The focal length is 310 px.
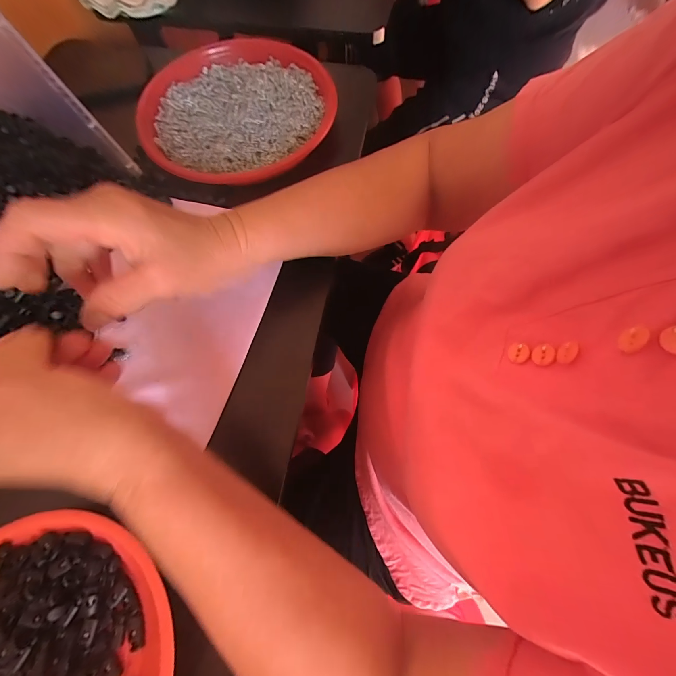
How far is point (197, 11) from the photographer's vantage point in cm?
47.7

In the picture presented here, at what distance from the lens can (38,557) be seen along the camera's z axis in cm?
22.5

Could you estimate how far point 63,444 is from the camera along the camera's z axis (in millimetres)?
150

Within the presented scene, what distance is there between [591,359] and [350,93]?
1.676ft

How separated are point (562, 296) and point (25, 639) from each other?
16.12 inches

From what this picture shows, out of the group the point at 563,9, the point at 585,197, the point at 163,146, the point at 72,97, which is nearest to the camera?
the point at 585,197

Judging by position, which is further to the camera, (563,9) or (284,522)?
(563,9)

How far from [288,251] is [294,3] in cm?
80.5

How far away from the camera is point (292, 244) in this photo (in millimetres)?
270

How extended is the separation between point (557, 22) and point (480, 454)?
80.5 centimetres

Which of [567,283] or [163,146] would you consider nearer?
[567,283]

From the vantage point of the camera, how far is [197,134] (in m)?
0.374

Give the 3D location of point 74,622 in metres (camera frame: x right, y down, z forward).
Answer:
(-0.188, 0.203, 0.220)

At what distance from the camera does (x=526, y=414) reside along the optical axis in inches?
6.34

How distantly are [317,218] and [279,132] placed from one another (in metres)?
0.190

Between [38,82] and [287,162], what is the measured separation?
0.217 meters

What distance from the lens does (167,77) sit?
0.391 m

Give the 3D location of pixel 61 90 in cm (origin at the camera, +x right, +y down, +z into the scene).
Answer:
(-24.5, -21.9, 27.2)

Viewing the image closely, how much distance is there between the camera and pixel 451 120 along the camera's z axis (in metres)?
0.708

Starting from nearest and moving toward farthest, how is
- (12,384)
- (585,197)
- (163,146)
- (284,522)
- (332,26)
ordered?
(12,384) < (585,197) < (284,522) < (163,146) < (332,26)

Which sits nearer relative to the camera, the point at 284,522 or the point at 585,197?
the point at 585,197

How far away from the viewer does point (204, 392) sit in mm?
282

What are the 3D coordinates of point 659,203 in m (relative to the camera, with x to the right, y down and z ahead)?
(0.146, -0.061, 0.140)
